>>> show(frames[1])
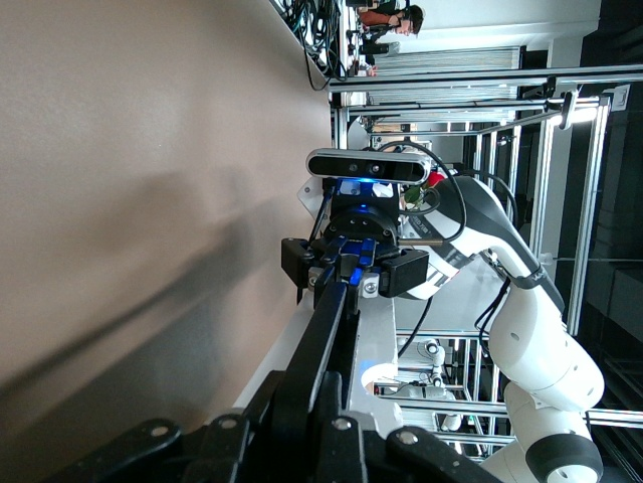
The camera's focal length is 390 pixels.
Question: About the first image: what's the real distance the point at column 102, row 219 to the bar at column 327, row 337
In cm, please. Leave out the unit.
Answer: 18.5

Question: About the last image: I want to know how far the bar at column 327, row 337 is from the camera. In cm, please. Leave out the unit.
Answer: 17.1

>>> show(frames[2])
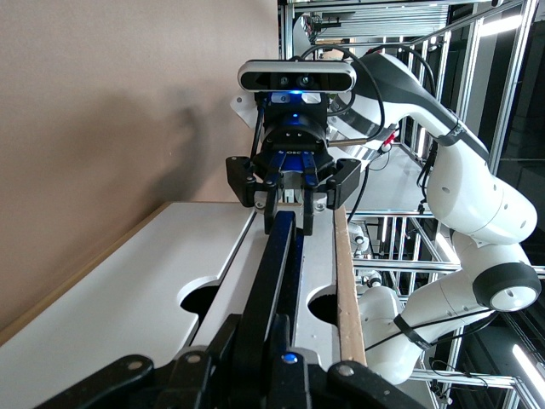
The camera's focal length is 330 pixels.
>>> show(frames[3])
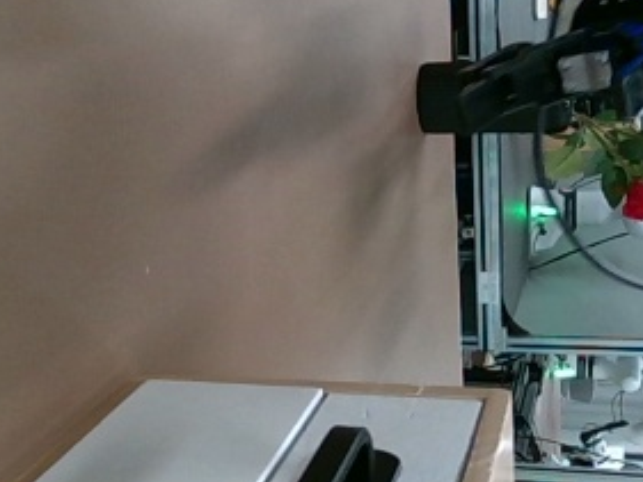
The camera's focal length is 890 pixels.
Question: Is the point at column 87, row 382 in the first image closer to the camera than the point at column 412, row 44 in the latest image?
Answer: yep

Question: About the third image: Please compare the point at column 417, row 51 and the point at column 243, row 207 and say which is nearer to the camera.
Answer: point at column 243, row 207

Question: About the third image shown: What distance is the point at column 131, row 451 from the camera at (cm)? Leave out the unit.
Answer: 42.2

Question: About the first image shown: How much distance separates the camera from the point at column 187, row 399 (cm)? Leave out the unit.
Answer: 37.6

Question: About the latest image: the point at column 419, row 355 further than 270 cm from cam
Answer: nope

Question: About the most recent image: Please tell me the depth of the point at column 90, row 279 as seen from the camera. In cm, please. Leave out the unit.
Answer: 46.1

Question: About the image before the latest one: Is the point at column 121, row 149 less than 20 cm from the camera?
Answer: nope

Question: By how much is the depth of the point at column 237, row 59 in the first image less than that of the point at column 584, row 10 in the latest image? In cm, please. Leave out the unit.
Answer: 8.3

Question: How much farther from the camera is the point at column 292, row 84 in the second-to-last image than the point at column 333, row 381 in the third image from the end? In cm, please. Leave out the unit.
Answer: 16.5

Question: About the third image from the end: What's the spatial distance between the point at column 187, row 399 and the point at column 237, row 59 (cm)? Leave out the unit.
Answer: 40.7

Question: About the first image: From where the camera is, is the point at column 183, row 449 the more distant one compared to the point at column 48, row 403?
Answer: nope

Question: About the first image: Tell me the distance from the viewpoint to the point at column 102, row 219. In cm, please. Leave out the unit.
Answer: 26.1

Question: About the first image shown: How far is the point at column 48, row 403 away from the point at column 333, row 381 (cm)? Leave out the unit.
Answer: 17.9

